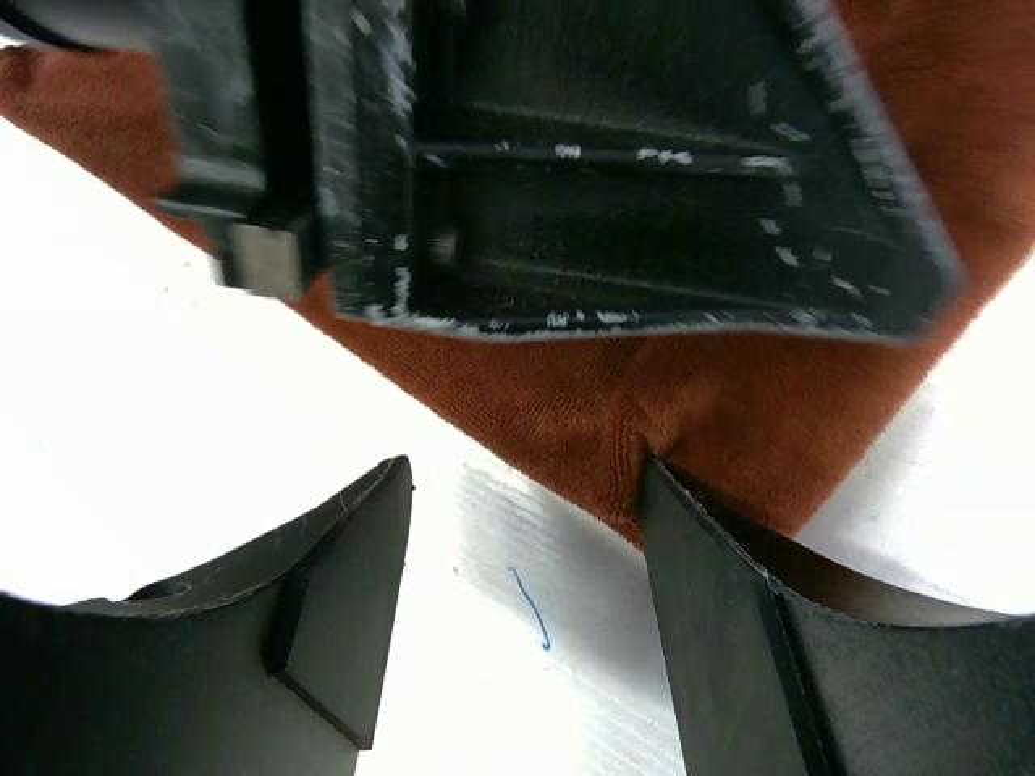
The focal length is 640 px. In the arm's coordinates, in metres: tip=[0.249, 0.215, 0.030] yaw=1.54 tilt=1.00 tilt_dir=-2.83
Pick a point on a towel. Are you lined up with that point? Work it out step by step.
Towel: at (728, 404)
Spot straight below the gripper: (538, 472)
Error right in the image ≈ 0.046 m
Error up in the image ≈ 0.015 m
Image right, in the arm's axes = (cos(yaw), sin(yaw)) = (cos(1.54), sin(1.54)) = (0.031, 1.000)
Image up, in the arm's axes = (-sin(yaw), cos(yaw)) = (-1.000, 0.031)
Move = error right · image right + error up · image up = 0.046 · (0.031, 1.000) + 0.015 · (-1.000, 0.031) = (-0.014, 0.046) m
Target = tip + move = (0.249, 0.215) + (-0.014, 0.046) = (0.235, 0.261) m
Distance to move = √((-0.014)² + 0.046²) = 0.048 m
Lined up (within 0.02 m)? 0.048 ≥ 0.02, so no
